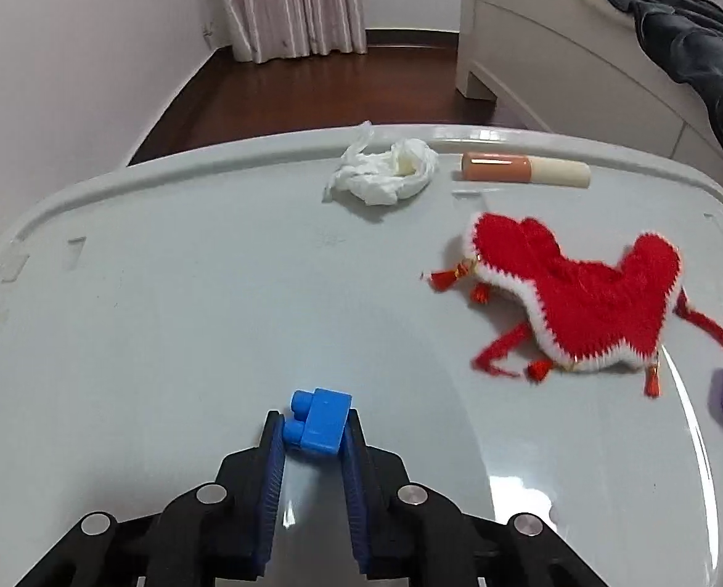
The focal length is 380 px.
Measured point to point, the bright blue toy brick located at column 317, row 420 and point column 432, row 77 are 151.1cm apart.
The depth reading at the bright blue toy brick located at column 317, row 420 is 10.8cm.
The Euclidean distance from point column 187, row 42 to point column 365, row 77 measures 69.6cm.
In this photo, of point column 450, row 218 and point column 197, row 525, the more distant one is point column 450, row 218.
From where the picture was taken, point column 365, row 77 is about 128.7cm away.
